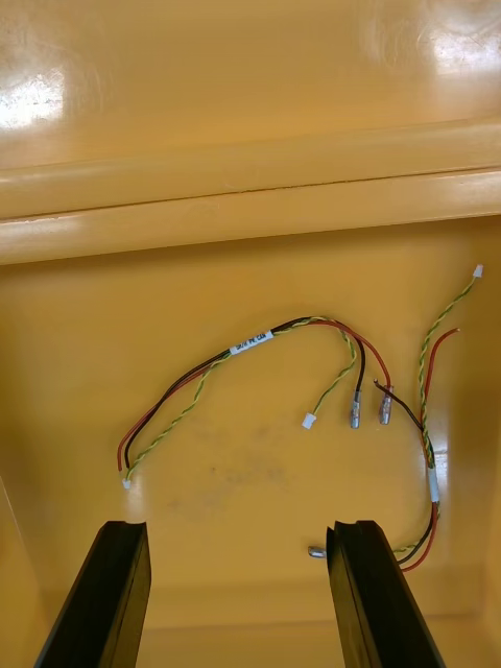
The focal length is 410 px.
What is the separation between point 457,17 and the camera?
6.83 inches

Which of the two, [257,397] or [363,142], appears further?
[257,397]

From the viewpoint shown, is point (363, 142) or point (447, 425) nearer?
point (363, 142)

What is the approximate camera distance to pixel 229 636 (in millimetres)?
283

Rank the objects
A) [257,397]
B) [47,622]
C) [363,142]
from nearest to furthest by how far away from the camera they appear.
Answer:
[363,142] < [257,397] < [47,622]

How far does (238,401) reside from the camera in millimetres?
231

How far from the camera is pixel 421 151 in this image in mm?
132

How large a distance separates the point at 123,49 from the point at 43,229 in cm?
9.8

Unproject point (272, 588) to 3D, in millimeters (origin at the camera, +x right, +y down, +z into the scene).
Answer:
(21, 171, 275)

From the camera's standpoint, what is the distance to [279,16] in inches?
6.84

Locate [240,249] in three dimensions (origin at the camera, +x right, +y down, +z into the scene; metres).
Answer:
(-0.001, -0.042, 0.206)

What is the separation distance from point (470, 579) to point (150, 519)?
214 millimetres

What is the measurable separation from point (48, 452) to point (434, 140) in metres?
0.25

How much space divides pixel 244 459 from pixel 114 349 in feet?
0.33

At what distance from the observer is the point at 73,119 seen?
0.19 meters

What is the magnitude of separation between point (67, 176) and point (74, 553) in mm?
243

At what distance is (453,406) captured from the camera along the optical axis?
9.11 inches

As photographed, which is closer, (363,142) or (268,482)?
(363,142)

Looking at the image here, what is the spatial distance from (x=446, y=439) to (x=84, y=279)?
221 millimetres

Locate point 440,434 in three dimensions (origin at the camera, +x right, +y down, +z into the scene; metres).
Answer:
(0.115, 0.059, 0.237)

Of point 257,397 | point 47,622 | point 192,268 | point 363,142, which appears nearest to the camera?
point 363,142

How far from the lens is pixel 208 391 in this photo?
0.23 metres

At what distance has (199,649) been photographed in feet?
0.92
